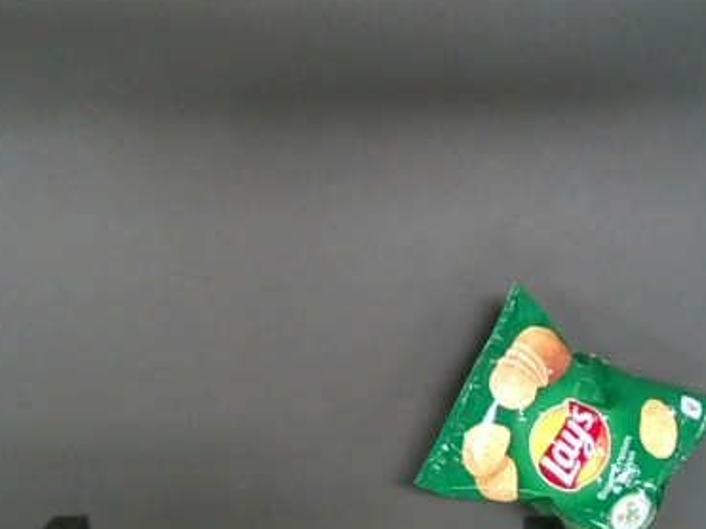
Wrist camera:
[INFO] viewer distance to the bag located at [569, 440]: 589 mm
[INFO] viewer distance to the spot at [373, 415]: 639 mm
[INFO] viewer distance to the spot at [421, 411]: 640 mm
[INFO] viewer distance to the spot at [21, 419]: 640 mm
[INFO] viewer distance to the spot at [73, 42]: 633 mm
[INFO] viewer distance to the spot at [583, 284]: 638 mm
